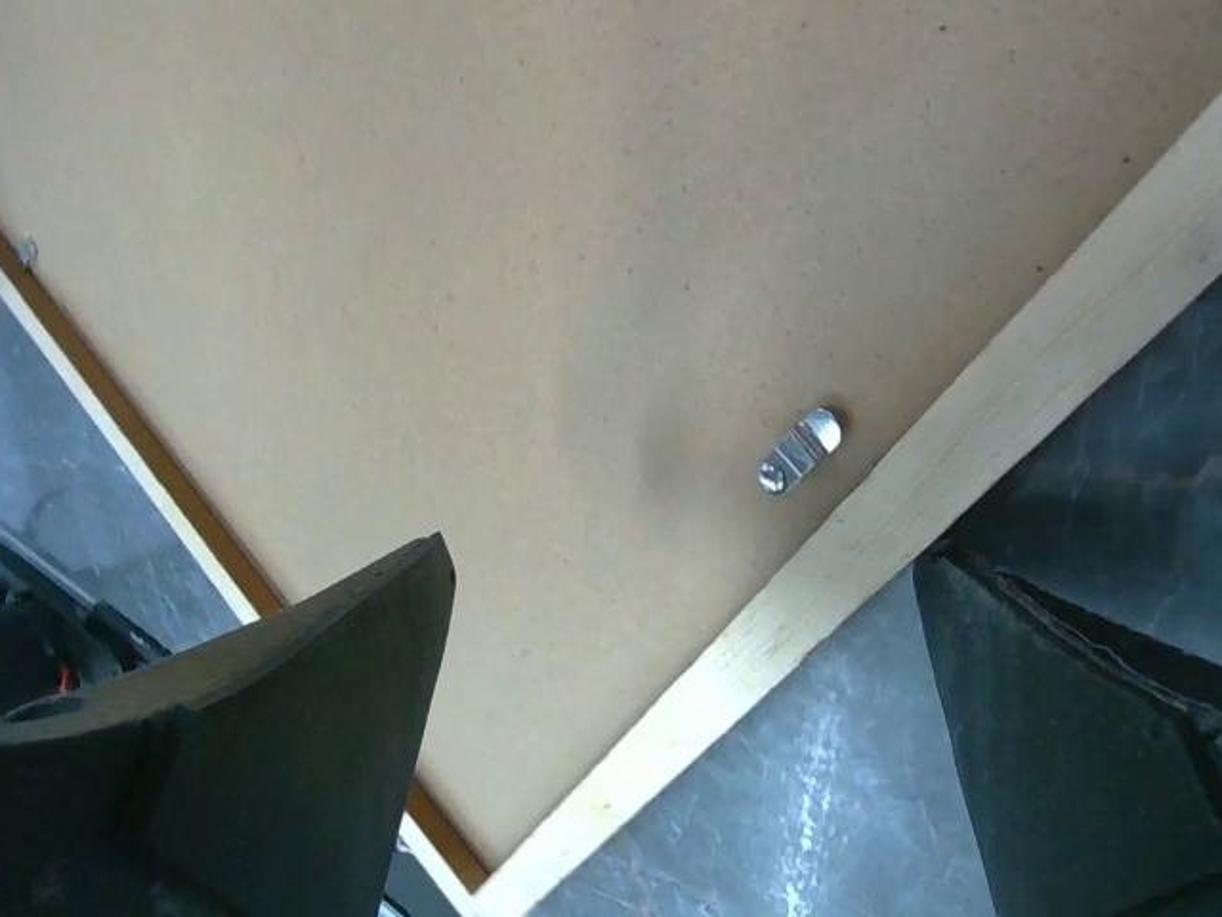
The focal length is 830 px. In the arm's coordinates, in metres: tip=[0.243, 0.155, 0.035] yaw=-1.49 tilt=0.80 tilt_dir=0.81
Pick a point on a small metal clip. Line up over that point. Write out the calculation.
Small metal clip: pixel (810, 440)
Where the gripper would land: (755, 508)
Offset right in the picture ≈ 0.012 m
Offset up in the picture ≈ 0.018 m
Picture right, in the arm's axes = (cos(yaw), sin(yaw)) = (cos(-1.49), sin(-1.49)) = (0.081, -0.997)
Picture up, in the arm's axes = (-sin(yaw), cos(yaw)) = (0.997, 0.081)
Move = offset right * picture right + offset up * picture up = 0.012 * (0.081, -0.997) + 0.018 * (0.997, 0.081) = (0.019, -0.011) m
New position = tip + move = (0.243, 0.155) + (0.019, -0.011) = (0.262, 0.144) m
Distance to move = sqrt(0.019^2 + (-0.011)^2) = 0.022 m
Lined up before moving (within 0.02 m)? 0.022 >= 0.02, so no
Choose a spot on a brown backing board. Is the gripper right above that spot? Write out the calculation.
Brown backing board: pixel (484, 249)
Where the gripper would land: (755, 508)
Offset right in the picture ≈ -0.073 m
Offset up in the picture ≈ 0.049 m
Picture right, in the arm's axes = (cos(yaw), sin(yaw)) = (cos(-1.49), sin(-1.49)) = (0.081, -0.997)
Picture up, in the arm's axes = (-sin(yaw), cos(yaw)) = (0.997, 0.081)
Move = offset right * picture right + offset up * picture up = -0.073 * (0.081, -0.997) + 0.049 * (0.997, 0.081) = (0.043, 0.077) m
New position = tip + move = (0.243, 0.155) + (0.043, 0.077) = (0.286, 0.232) m
Distance to move = sqrt(0.043^2 + 0.077^2) = 0.088 m
Lined up (within 0.02 m)? 0.088 >= 0.02, so no
